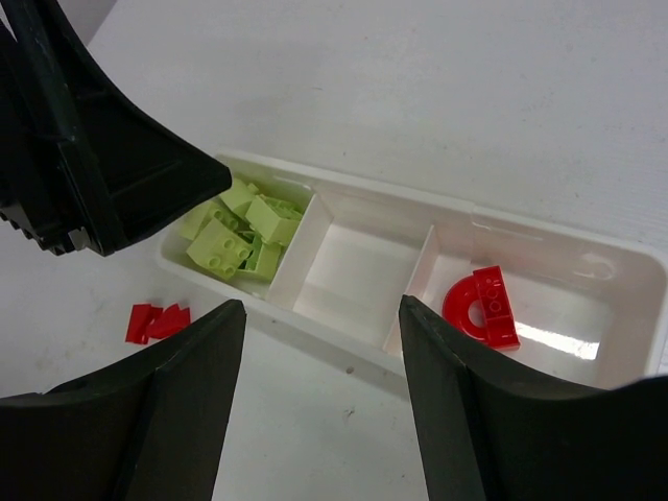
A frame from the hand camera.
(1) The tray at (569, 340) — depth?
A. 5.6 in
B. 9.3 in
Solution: B
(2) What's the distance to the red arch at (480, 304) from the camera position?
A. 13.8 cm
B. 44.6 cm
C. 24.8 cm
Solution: C
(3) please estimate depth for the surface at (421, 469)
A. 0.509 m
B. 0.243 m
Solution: B
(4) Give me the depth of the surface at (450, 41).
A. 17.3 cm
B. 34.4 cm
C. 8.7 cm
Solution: B
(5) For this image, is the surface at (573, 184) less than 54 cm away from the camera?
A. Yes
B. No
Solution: A
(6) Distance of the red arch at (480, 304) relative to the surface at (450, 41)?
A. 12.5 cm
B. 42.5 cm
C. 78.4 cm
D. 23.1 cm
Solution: D
